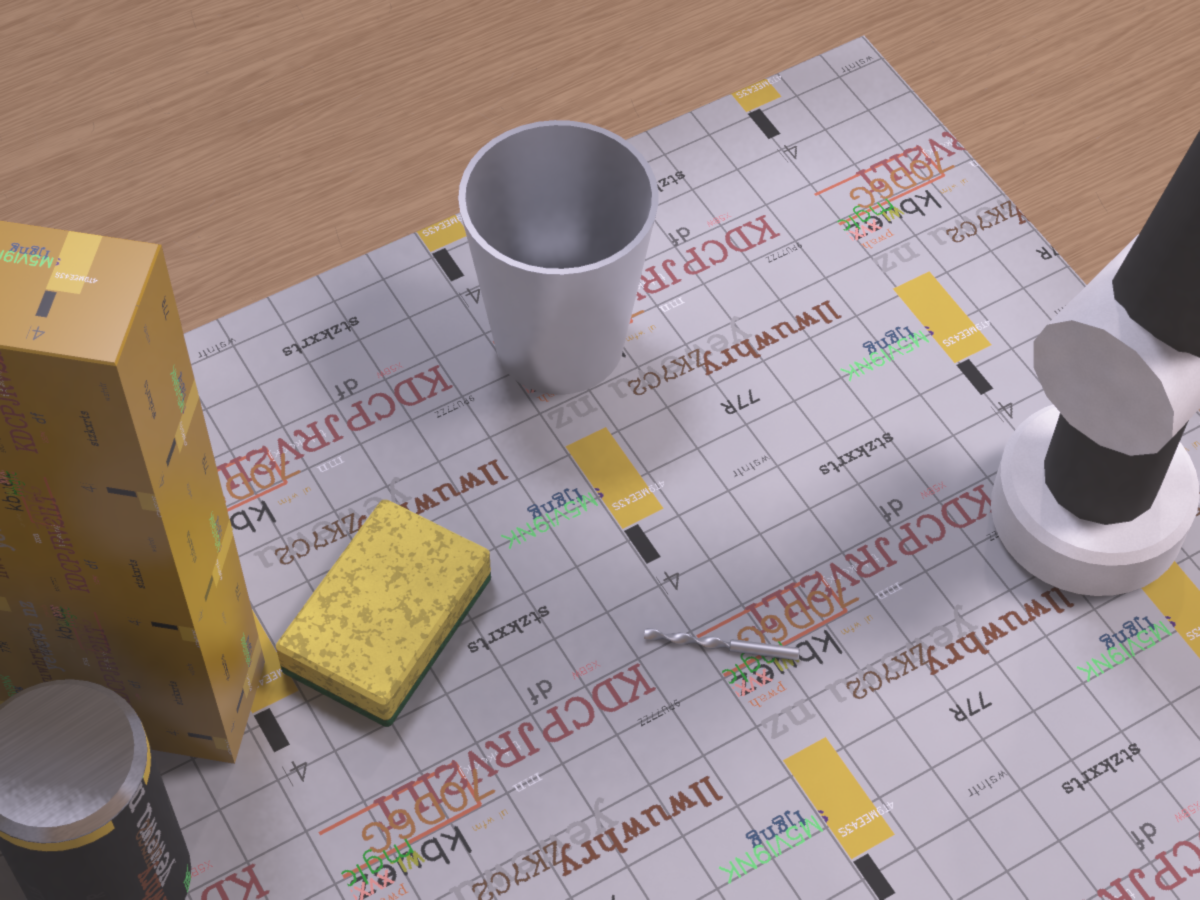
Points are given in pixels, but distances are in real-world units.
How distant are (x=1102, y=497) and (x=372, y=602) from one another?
1.055 ft

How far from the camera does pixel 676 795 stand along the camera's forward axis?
93.0cm

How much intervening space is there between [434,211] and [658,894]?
1139mm

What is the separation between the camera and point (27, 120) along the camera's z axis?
201.2 cm

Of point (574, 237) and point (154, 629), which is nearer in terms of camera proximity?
point (154, 629)

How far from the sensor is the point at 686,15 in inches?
82.49

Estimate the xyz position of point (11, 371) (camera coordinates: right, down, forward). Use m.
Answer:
(-0.190, -0.025, 0.704)

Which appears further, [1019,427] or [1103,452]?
[1019,427]

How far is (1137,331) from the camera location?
2.793 ft

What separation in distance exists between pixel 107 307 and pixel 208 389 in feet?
1.123

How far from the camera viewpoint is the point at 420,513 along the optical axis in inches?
39.61

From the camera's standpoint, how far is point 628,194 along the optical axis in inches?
39.45

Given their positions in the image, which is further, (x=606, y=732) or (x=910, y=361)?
(x=910, y=361)

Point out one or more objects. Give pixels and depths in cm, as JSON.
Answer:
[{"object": "sponge", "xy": [384, 612], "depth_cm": 94.9}]

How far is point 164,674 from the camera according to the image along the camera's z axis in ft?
2.864

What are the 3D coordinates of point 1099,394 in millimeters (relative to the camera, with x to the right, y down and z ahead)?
(202, -22, 880)

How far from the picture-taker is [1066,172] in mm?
1991

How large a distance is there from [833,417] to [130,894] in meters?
0.398
